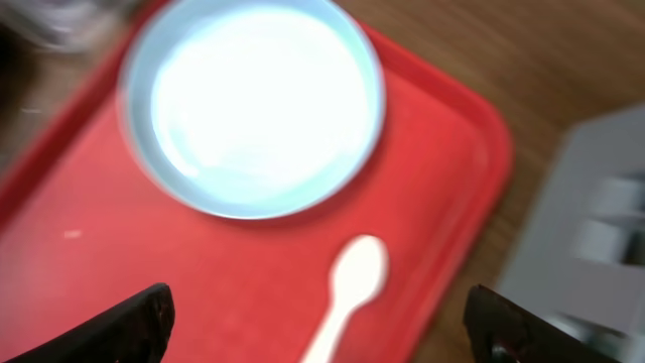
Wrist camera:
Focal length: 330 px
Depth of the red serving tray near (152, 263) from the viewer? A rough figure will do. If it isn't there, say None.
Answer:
23 centimetres
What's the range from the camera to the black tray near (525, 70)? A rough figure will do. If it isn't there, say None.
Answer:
None
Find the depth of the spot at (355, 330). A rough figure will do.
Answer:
23 centimetres
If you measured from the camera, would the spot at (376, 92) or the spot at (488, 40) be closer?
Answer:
the spot at (376, 92)
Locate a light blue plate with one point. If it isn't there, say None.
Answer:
(253, 105)
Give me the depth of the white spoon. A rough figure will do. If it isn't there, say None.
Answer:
23 centimetres
